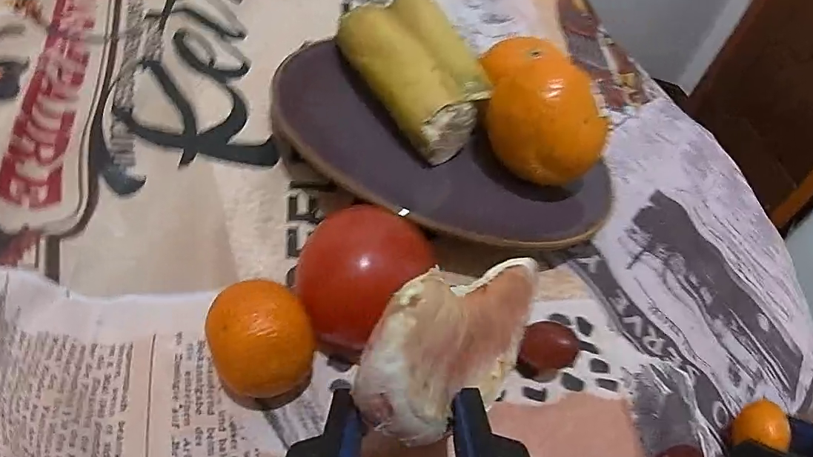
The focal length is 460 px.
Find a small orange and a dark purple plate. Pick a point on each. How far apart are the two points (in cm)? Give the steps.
Small orange: pixel (259, 326), depth ≈ 12.6 cm
Dark purple plate: pixel (324, 108), depth ≈ 21.9 cm
Gap in the image plane ≈ 10.3 cm
Depth gap = 21.9 − 12.6 = 9.3 cm
Distance = √(gap in the image plane² + depth gap²) = √(10.3² + 9.3²) = 13.9 cm
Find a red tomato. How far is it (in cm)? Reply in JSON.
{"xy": [362, 252], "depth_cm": 13.8}
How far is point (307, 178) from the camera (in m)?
0.203
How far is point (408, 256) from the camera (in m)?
0.146
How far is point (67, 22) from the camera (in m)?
0.221
